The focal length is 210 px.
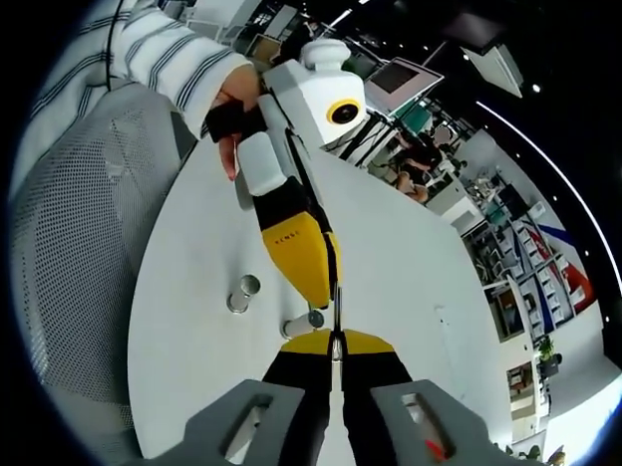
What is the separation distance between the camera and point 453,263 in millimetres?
643

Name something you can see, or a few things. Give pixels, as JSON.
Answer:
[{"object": "cotter pin", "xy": [335, 308]}]

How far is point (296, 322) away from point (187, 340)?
120 millimetres

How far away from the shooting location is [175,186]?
26.4 centimetres

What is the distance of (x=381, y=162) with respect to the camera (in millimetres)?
2290

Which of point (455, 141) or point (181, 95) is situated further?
point (455, 141)

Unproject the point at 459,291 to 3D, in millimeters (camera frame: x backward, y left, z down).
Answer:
(-553, -482, 191)

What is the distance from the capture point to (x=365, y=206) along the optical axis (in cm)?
50.5

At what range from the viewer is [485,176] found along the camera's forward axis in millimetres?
3707

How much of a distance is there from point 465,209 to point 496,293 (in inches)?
86.63

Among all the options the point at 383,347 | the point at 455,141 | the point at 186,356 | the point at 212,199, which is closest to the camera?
the point at 383,347

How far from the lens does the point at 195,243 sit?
0.781 feet

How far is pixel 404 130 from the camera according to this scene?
1586 mm

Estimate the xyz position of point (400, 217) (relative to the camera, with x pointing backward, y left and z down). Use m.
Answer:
(-0.584, -0.261, -0.047)

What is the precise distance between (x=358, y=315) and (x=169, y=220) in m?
0.30

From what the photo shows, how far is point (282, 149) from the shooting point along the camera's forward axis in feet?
0.36

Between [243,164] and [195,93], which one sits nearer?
[243,164]

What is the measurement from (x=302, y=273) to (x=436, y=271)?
56.8cm
